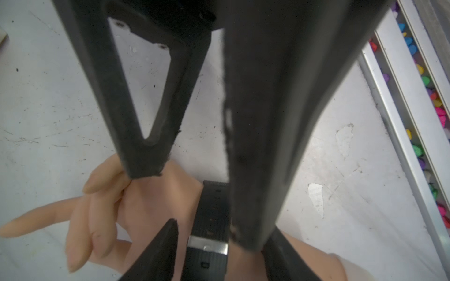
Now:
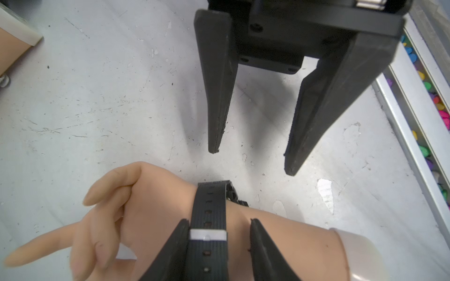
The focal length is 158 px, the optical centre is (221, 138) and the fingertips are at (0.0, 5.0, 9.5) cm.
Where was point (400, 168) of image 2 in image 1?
[392, 169]
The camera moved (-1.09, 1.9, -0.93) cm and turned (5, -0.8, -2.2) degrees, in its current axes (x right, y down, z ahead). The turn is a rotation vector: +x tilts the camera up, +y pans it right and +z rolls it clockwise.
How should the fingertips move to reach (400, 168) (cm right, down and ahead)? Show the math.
Match in image 1: (392, 169)
Lens distortion: small
Corrected for the turn = (392, 169) rotated by (-5, 0.8, 2.2) degrees = (399, 191)
Shift in y = 191 - 168 = 23 px
Pixels from centre = 191 - 138 = 53 px
Depth = (focal length · move down - pixels from centre · move ahead) / shift = (158 · 1.9 - 53 · (-0.93)) / 23 = (300.2 - (-49.29)) / 23 = 349.49 / 23 = 15.2 cm
Right of the camera ≈ 17.3 cm
Down from the camera ≈ 2.7 cm
Offset = (right, down, depth) - fingertips = (17.3, 2.7, 15.2) - (0.0, 5.0, 9.5) = (17.3, -2.3, 5.7) cm
Would the fingertips close on that exact spot? no
